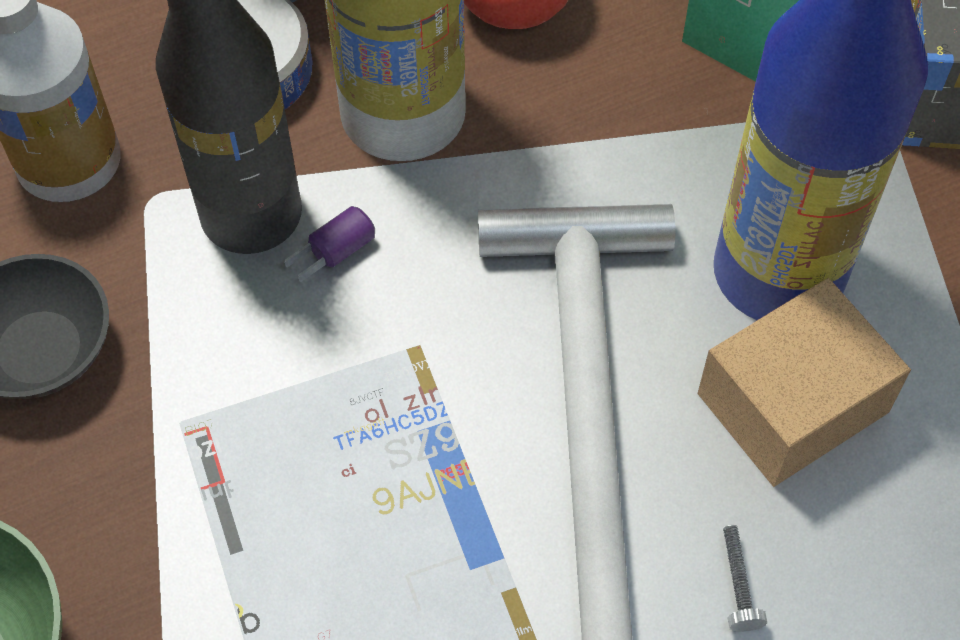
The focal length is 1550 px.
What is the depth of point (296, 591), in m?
0.779
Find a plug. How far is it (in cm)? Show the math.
Pixel: (336, 240)
Endpoints: (318, 228), (340, 260)
Apparent size = √((340 - 318)² + (260 - 228)²) = 39 px
Physical size ≈ 2.2 cm
Depth = focal length · physical size / apparent size = 1550 · 2.2 / 39 = 87.4 cm
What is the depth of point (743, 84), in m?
0.952
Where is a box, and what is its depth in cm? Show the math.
Pixel: (801, 381)
Endpoints: (726, 428), (876, 331)
Apparent size = √((876 - 726)² + (428 - 331)²) = 179 px
Physical size ≈ 9.3 cm
Depth = focal length · physical size / apparent size = 1550 · 9.3 / 179 = 80.5 cm
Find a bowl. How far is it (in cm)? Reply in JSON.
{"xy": [48, 324], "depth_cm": 86.5}
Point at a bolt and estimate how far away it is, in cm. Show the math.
Pixel: (741, 587)
Endpoints: (728, 525), (749, 630)
Apparent size = √((749 - 728)² + (630 - 525)²) = 107 px
Physical size ≈ 5.4 cm
Depth = focal length · physical size / apparent size = 1550 · 5.4 / 107 = 78.2 cm
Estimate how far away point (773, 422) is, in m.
0.781
